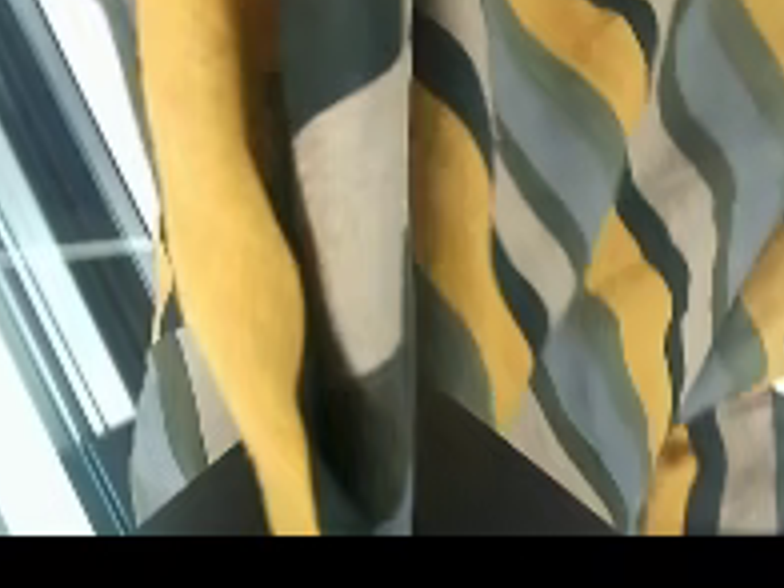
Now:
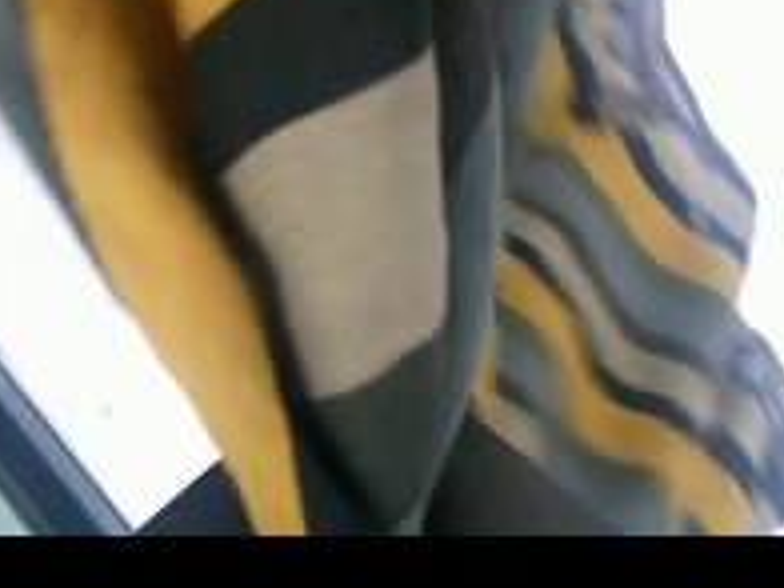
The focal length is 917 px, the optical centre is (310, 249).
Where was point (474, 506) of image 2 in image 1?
on the gripper
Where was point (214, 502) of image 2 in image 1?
on the gripper
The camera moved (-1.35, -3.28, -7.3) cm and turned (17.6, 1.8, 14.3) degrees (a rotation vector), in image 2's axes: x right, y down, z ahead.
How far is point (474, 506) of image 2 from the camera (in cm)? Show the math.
In image 1: it moves with the camera, so can't triangulate
Estimated depth ~ 10.8 cm
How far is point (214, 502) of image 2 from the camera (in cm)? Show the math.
In image 1: it moves with the camera, so can't triangulate
Estimated depth ~ 10.8 cm
